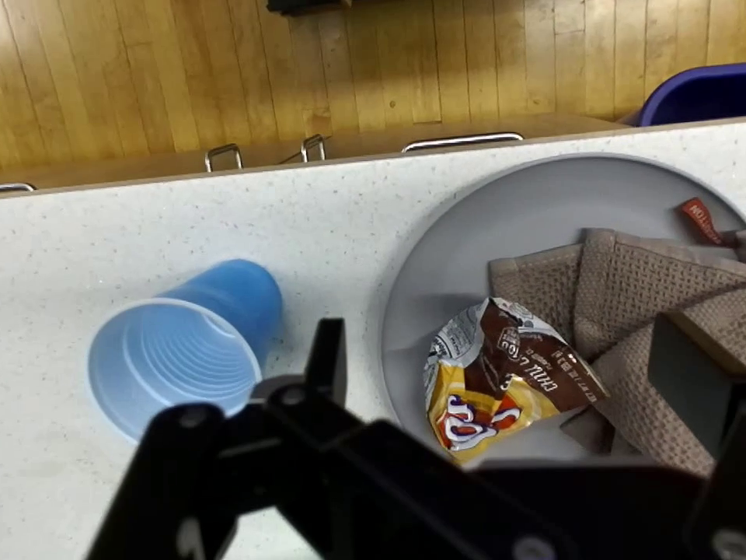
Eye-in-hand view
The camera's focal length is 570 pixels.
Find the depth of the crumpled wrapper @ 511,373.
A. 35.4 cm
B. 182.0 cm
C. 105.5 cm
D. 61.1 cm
A. 35.4 cm
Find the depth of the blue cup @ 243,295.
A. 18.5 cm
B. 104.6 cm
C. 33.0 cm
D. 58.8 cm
C. 33.0 cm
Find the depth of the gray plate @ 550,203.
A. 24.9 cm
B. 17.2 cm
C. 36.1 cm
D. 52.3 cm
C. 36.1 cm
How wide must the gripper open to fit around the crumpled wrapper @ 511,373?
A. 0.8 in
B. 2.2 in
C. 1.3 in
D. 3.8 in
D. 3.8 in
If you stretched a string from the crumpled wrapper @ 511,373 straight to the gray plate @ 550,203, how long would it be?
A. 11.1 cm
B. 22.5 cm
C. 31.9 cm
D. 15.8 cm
A. 11.1 cm
